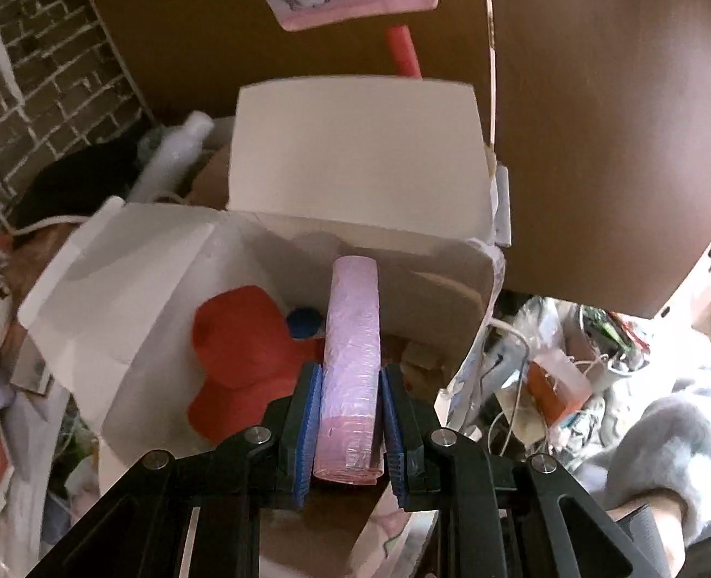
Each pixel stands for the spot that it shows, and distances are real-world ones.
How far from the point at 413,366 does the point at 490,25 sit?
1.132ft

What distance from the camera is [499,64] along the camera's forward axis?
28.2 cm

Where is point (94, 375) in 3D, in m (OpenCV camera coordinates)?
(-0.141, 0.048, 0.136)

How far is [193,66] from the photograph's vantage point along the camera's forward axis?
386mm

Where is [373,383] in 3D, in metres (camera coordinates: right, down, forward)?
(0.007, 0.034, 0.119)

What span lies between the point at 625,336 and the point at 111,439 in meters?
0.955

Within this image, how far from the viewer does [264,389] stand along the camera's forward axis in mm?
140

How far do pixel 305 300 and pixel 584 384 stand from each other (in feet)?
2.504

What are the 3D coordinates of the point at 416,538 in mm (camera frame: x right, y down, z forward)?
(46, 179, 188)

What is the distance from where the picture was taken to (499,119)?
343 millimetres

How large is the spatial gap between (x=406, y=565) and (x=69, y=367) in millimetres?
260

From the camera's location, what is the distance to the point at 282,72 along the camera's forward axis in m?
0.364

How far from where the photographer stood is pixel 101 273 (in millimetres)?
175

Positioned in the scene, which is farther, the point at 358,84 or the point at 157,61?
the point at 157,61

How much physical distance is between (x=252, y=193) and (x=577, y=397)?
83.2 centimetres

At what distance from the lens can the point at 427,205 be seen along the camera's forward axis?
0.140 m

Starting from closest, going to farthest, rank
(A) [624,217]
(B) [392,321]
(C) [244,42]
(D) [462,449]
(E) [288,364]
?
(D) [462,449]
(E) [288,364]
(B) [392,321]
(C) [244,42]
(A) [624,217]

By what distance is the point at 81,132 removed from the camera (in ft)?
1.328

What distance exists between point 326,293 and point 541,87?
0.335 metres

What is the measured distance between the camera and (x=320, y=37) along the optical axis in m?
0.307

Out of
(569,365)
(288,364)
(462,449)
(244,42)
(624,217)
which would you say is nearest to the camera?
(462,449)

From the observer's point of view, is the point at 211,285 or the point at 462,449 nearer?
the point at 462,449

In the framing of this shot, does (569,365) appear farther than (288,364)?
Yes
